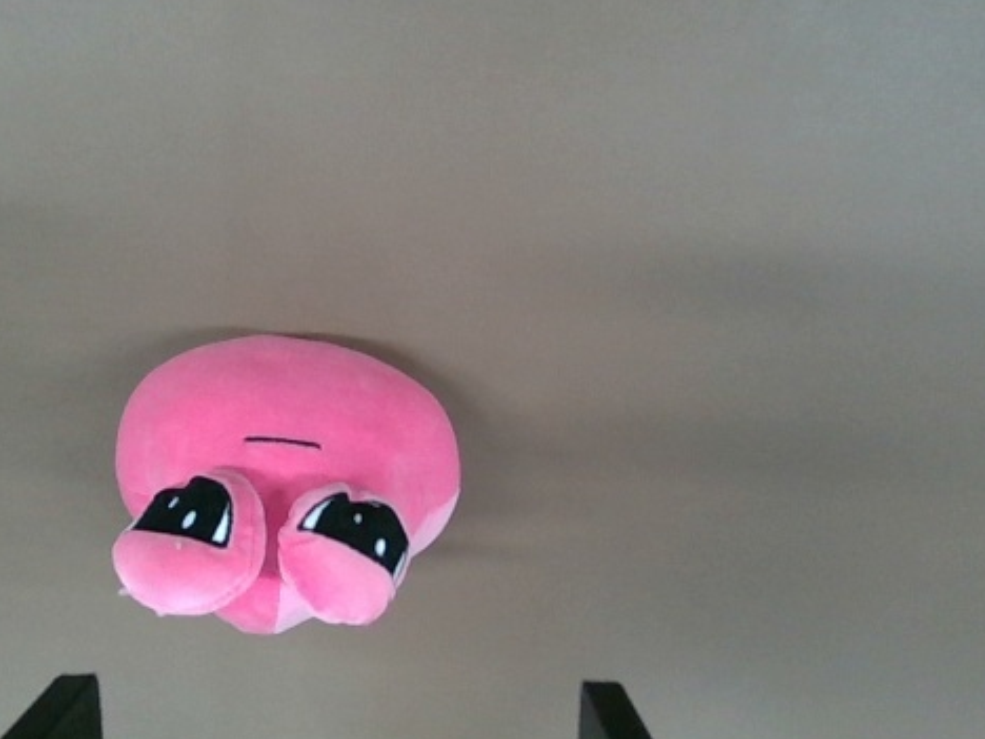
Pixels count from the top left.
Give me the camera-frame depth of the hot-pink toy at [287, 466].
36.1 cm from the camera.
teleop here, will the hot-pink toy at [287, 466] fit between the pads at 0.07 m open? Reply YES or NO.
NO
